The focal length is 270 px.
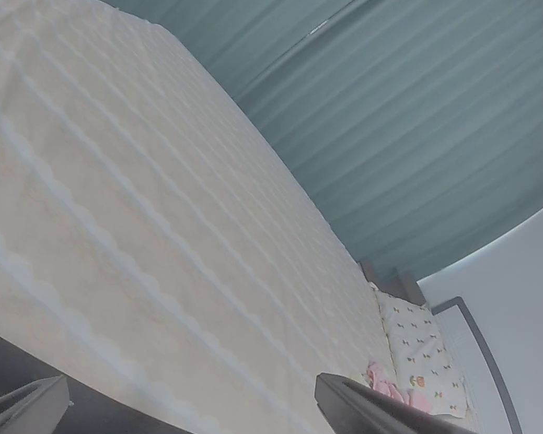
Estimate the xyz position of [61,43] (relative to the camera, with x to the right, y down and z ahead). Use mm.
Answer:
(-301, -290, 303)

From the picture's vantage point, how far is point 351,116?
4.847 ft

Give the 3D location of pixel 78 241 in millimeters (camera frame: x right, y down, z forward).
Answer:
(-150, 16, 176)

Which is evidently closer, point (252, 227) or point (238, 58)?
point (252, 227)

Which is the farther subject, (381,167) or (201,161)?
(381,167)

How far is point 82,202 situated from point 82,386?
6.06 inches

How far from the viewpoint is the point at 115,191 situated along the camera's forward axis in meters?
0.24

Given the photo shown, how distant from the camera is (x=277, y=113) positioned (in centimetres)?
147.8

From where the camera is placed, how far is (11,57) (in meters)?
0.20

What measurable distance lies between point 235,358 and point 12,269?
23.3 cm

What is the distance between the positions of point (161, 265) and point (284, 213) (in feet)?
1.64

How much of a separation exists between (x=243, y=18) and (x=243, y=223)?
52.45 inches

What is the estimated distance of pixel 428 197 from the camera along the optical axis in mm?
1654

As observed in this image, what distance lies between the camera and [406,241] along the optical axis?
179.3cm

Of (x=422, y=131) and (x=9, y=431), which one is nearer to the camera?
(x=9, y=431)

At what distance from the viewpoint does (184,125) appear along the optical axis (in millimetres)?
497

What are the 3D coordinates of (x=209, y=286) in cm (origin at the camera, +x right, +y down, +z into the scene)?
(-6.8, 7.9, 29.5)

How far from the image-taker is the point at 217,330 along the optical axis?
266 mm

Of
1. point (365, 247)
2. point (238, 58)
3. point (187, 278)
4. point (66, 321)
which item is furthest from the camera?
point (365, 247)

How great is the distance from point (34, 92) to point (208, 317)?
1.030 ft

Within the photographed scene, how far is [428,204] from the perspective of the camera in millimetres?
1671

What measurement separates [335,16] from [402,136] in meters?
0.71

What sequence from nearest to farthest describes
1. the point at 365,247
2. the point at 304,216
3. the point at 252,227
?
the point at 252,227 → the point at 304,216 → the point at 365,247
